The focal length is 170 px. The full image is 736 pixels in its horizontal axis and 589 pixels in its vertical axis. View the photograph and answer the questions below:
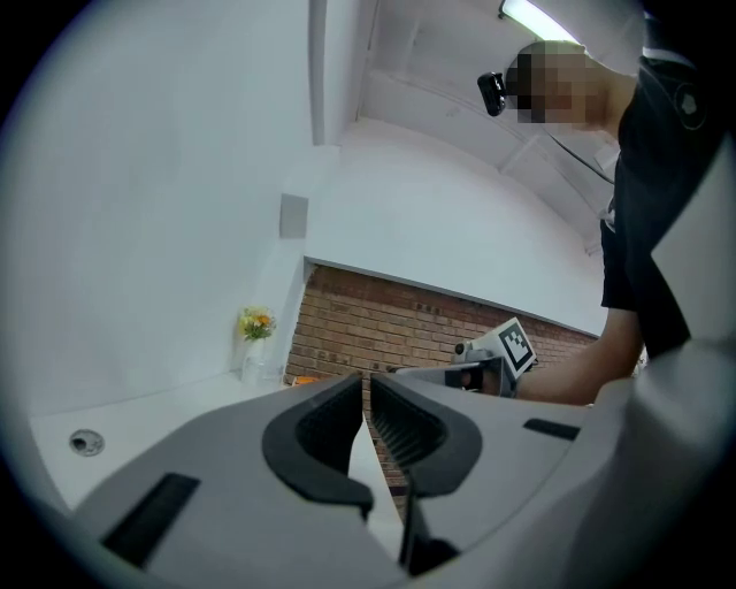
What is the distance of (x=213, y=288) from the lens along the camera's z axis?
46.6cm

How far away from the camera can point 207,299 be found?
446 mm

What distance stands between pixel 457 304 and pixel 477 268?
282 mm

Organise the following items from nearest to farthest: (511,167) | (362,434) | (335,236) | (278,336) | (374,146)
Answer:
(362,434) → (278,336) → (335,236) → (374,146) → (511,167)

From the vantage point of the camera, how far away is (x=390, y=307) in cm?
104.9

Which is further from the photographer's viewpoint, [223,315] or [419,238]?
[419,238]

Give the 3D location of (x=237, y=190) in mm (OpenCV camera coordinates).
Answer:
(-432, -340, 447)

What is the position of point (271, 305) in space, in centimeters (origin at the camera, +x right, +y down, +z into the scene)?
(-45.2, 6.0, 75.8)

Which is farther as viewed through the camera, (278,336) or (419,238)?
(419,238)

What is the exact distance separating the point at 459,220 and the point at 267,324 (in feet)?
4.42

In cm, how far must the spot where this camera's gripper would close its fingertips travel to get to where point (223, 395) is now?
63.8

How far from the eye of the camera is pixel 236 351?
650 mm

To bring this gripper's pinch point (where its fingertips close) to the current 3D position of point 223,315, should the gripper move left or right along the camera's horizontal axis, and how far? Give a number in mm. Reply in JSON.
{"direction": "left", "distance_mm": 550}

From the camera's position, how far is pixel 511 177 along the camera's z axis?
4.849 feet

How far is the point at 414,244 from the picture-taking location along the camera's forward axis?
1013 millimetres

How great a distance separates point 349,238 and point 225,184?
654mm

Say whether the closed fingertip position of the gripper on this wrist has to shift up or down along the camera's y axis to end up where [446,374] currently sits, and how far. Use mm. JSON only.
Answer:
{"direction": "down", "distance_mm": 25}

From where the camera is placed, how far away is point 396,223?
3.367 feet

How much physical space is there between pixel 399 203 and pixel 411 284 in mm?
556

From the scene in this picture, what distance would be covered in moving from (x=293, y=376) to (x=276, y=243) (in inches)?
28.97

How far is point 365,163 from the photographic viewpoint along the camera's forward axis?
43.80 inches

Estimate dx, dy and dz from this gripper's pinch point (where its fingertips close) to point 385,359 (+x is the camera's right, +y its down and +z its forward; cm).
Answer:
(9.7, 33.6, 86.1)

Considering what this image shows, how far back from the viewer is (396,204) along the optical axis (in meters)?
1.06

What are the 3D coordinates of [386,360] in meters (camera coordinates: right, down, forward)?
(0.112, 0.397, 0.970)

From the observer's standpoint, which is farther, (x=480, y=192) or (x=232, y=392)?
(x=480, y=192)

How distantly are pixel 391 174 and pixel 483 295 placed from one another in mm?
1067

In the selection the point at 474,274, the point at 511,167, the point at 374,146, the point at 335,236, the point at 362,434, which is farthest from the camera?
the point at 511,167
